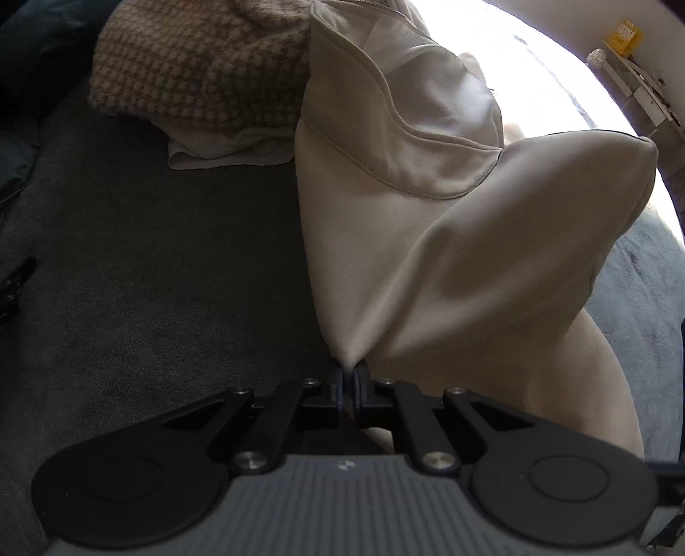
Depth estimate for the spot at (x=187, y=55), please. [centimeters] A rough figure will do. 18
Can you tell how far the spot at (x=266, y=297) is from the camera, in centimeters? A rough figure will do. 23
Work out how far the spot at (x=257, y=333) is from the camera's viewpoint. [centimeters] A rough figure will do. 22
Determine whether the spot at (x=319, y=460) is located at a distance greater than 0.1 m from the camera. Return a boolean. false
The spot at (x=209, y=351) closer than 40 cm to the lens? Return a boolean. true
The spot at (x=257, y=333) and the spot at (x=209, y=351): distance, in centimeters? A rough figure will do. 4
